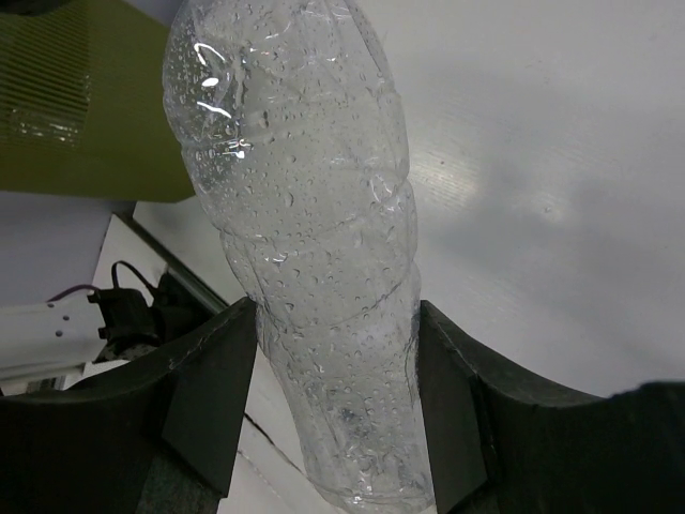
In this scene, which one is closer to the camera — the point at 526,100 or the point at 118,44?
the point at 526,100

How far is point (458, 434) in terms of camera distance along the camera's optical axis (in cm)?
7.3

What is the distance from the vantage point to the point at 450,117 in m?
0.404

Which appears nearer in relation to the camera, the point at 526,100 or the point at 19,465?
the point at 19,465

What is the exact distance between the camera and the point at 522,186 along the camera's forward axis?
365mm

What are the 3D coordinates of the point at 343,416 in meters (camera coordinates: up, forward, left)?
(-0.059, 0.152, 0.003)

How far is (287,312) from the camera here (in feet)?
0.448

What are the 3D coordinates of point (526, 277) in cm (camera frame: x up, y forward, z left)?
(-2.1, 36.1, -15.0)

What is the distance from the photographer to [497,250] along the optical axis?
376mm

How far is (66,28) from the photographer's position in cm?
39.4

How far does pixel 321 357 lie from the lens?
5.60 inches

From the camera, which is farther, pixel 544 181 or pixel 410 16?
pixel 410 16

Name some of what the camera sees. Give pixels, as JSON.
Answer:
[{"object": "bottle", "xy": [305, 246]}]

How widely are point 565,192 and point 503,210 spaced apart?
5.2cm

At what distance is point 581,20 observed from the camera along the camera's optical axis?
342 millimetres

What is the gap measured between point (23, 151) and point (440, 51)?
41.5 centimetres

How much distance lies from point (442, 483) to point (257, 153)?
0.096 metres

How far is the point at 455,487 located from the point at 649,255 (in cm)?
31.4
